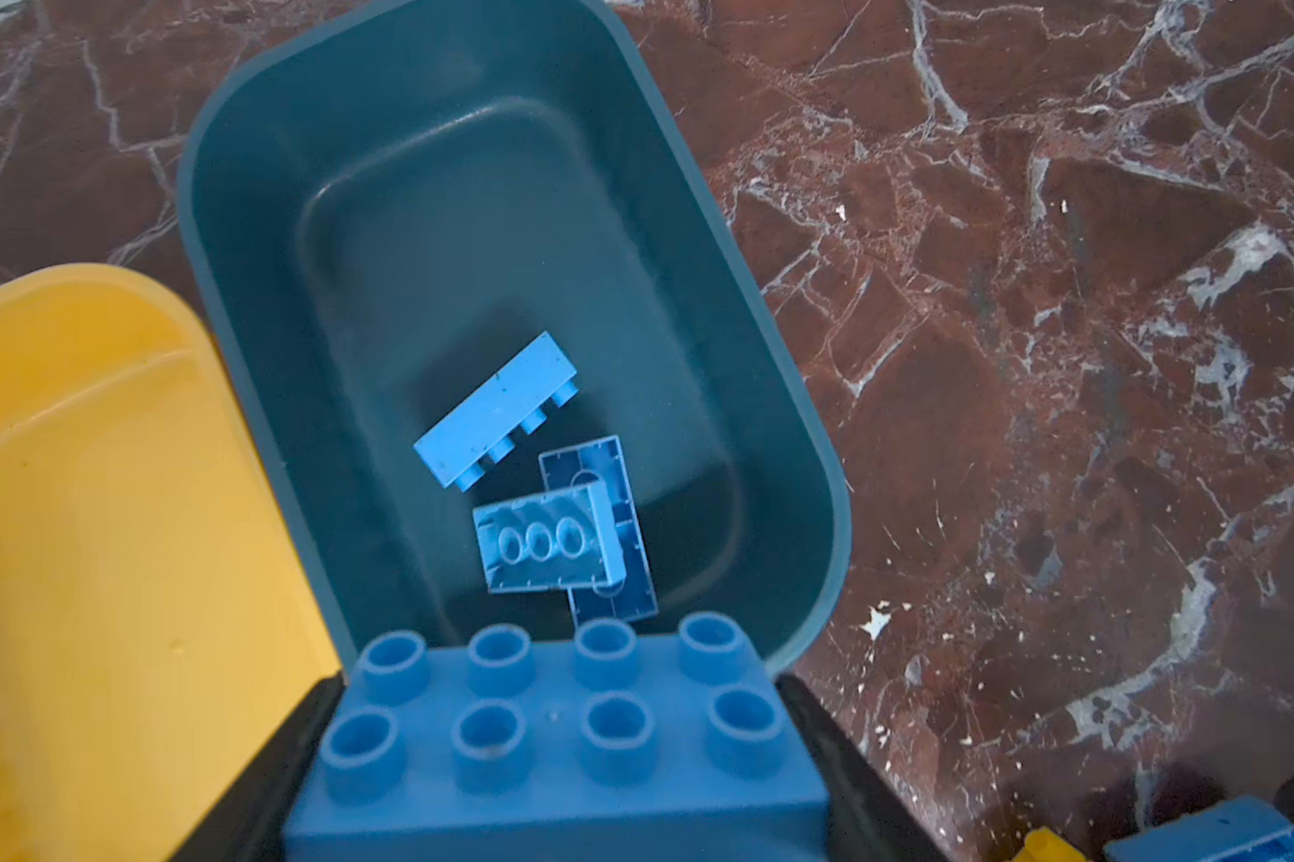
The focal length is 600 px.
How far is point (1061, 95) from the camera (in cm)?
28.1
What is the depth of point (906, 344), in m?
0.265
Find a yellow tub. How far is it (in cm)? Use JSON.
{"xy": [19, 617], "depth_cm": 24.1}
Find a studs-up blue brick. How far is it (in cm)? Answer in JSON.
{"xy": [597, 770], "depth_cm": 7.1}
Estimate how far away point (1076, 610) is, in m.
0.251
